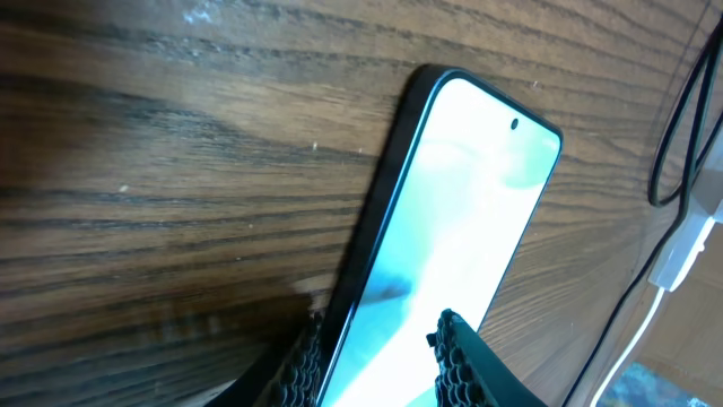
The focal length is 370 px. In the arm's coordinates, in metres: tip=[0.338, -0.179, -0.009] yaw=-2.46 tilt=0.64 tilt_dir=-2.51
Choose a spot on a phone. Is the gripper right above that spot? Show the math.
Phone: at (470, 156)
Where the gripper would land: (353, 328)
Offset right in the picture ≈ 0.039 m
Offset up in the picture ≈ 0.039 m
Picture right, in the arm's axes = (cos(yaw), sin(yaw)) = (cos(-2.46), sin(-2.46)) = (-0.777, -0.630)
Picture up, in the arm's axes = (-sin(yaw), cos(yaw)) = (0.630, -0.777)
Move = offset right × picture right + offset up × picture up = 0.039 × (-0.777, -0.630) + 0.039 × (0.630, -0.777) = (-0.006, -0.055) m
Goal = tip + move = (0.338, -0.179) + (-0.006, -0.055) = (0.332, -0.234) m
Distance to move = √((-0.006)² + (-0.055)²) = 0.055 m
Lined up (within 0.02 m)? 0.055 ≥ 0.02, so no
